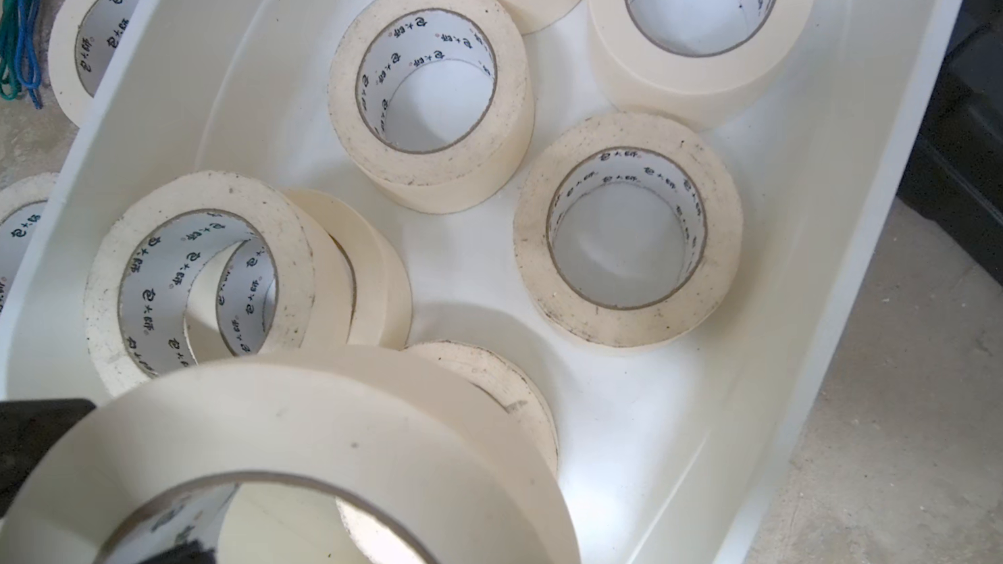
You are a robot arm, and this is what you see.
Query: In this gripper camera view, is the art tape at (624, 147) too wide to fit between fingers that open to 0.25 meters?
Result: no
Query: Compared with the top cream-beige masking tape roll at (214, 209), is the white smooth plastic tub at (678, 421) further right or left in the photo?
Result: right
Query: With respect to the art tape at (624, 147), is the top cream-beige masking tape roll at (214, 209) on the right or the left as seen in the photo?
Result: left
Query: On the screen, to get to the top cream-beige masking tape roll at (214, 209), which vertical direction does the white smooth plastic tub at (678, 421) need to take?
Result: up
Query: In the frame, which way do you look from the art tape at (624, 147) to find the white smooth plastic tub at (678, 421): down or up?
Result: down
